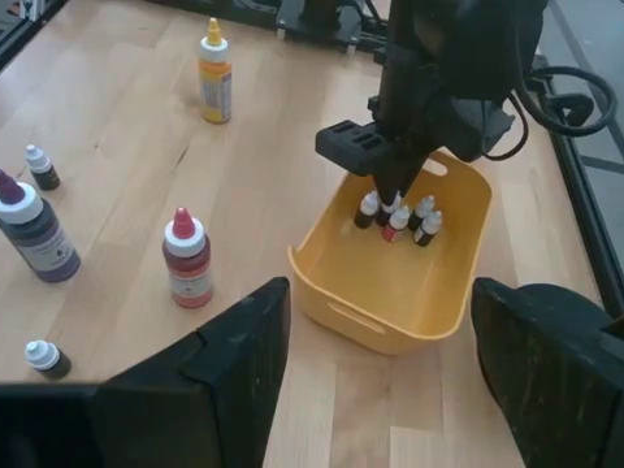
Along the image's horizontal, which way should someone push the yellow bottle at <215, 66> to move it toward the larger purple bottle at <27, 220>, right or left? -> left
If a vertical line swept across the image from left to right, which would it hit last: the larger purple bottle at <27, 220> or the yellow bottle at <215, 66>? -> the yellow bottle
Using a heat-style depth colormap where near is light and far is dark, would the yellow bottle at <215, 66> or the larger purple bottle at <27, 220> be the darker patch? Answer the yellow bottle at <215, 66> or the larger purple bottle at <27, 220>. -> the yellow bottle
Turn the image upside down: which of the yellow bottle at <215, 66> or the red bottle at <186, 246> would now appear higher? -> the red bottle
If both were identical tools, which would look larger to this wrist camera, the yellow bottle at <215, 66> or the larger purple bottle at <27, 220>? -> the larger purple bottle
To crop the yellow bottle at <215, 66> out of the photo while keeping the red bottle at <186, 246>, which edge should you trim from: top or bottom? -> top
